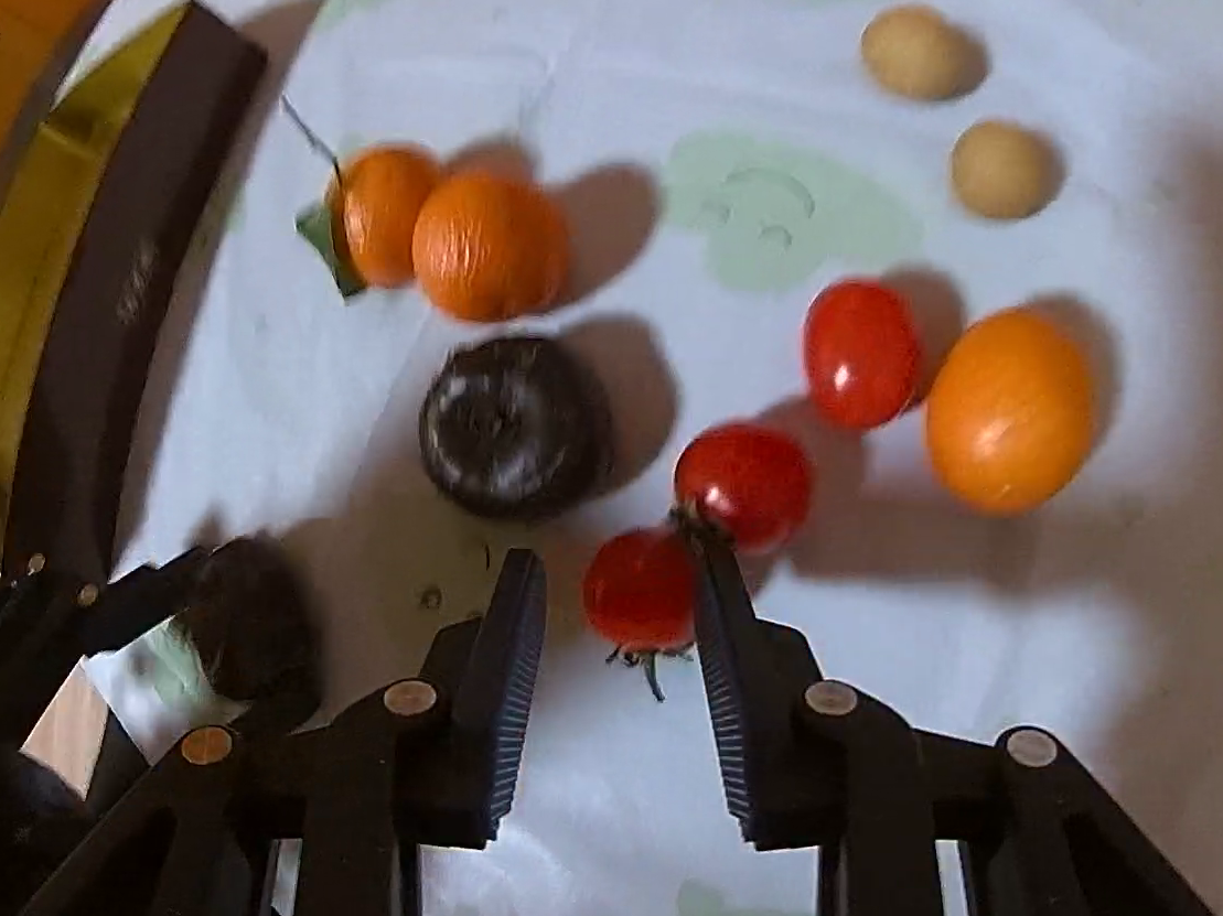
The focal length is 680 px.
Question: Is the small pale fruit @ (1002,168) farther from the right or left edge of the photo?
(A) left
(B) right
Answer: (A) left

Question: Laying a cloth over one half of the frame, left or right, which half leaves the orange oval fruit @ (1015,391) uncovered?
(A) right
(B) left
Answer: (B) left

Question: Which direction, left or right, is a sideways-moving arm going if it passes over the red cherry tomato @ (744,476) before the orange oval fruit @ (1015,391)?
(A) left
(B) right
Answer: (B) right

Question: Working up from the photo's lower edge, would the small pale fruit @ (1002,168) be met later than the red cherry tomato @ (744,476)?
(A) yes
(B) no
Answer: (A) yes

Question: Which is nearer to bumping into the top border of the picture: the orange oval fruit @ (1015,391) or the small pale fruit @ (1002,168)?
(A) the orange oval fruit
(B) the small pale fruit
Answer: (B) the small pale fruit

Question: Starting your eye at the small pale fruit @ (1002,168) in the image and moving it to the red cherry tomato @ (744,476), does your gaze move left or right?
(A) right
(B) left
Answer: (B) left

